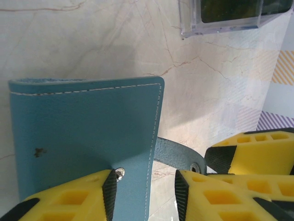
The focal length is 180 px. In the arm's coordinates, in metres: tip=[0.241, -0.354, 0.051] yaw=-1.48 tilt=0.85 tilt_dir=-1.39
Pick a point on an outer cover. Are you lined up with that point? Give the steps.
Outer cover: at (82, 124)
Going straight down, the gripper lands at: (127, 168)
Offset right in the image ≈ -0.022 m
Offset up in the image ≈ 0.035 m
Image right, in the arm's axes = (cos(yaw), sin(yaw)) = (cos(-1.48), sin(-1.48)) = (0.091, -0.996)
Image up, in the arm's axes = (-sin(yaw), cos(yaw)) = (0.996, 0.091)
Move = offset right × image right + offset up × image up = -0.022 × (0.091, -0.996) + 0.035 × (0.996, 0.091) = (0.033, 0.025) m
New position = tip + move = (0.241, -0.354) + (0.033, 0.025) = (0.274, -0.329) m
Distance to move = √(0.033² + 0.025²) = 0.041 m
Lined up (within 0.02 m)? 0.041 ≥ 0.02, so no
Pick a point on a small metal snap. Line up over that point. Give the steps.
Small metal snap: at (120, 173)
Going straight down, the gripper lands at: (127, 168)
Offset right in the image ≈ -0.005 m
Offset up in the image ≈ 0.000 m
Image right, in the arm's axes = (cos(yaw), sin(yaw)) = (cos(-1.48), sin(-1.48)) = (0.091, -0.996)
Image up, in the arm's axes = (-sin(yaw), cos(yaw)) = (0.996, 0.091)
Move = offset right × image right + offset up × image up = -0.005 × (0.091, -0.996) + 0.000 × (0.996, 0.091) = (0.000, 0.005) m
New position = tip + move = (0.241, -0.354) + (0.000, 0.005) = (0.241, -0.349) m
Distance to move = √(0.000² + 0.005²) = 0.005 m
Lined up before moving (within 0.02 m)? 0.005 < 0.02, so yes
